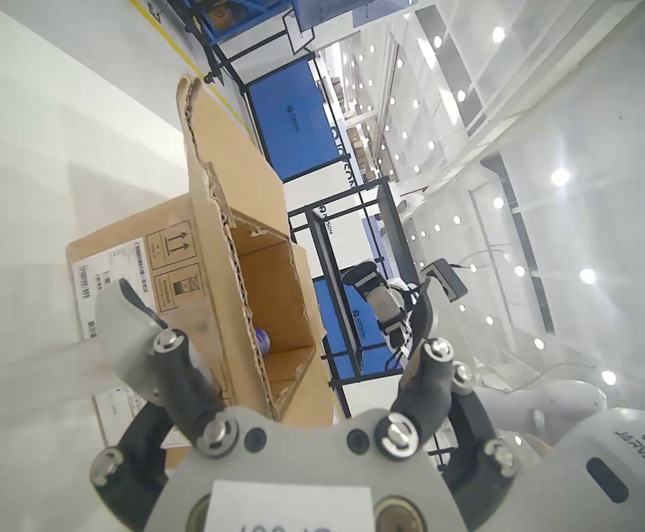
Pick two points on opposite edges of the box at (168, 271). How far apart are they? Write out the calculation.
True span ≈ 35.2 cm
Edge pixels: (76, 293), (291, 242)
Apparent span = sqrt((291 - 76)^2 + (293 - 242)^2) = 221 px
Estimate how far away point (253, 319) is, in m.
0.517
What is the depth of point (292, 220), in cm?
330.9
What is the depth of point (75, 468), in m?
0.184
